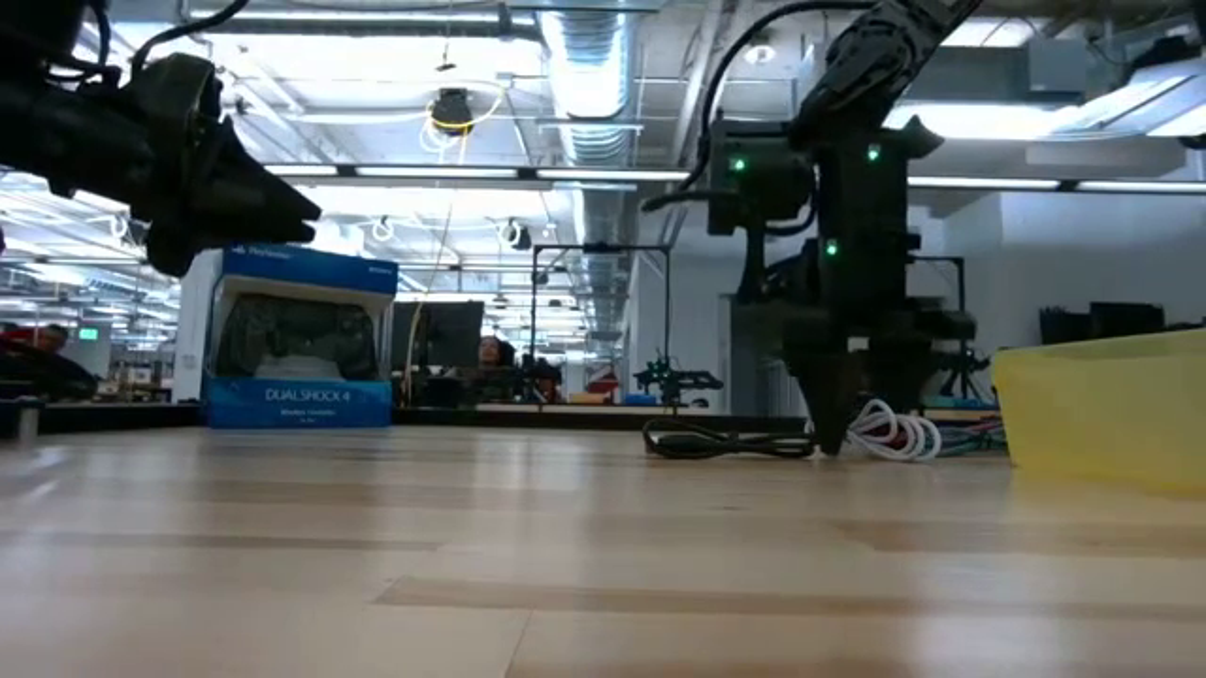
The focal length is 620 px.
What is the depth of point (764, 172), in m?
0.39
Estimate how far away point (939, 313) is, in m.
0.42
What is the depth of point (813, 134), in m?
0.42
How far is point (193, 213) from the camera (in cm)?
42.9
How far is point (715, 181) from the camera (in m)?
0.40
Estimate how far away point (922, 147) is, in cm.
40.0
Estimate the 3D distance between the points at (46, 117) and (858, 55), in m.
0.48
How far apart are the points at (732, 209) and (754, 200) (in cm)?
1.6
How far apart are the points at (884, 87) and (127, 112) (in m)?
0.48
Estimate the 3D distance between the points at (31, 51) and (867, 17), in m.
0.51
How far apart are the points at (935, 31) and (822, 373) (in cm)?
23.3
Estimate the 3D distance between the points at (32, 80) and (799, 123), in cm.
46.4
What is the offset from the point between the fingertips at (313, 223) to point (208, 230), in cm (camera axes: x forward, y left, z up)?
-2.5, 6.1, -1.0
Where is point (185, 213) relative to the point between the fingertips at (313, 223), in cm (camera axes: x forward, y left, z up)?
-2.5, 7.7, 0.2
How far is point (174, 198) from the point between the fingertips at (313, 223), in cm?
8.6
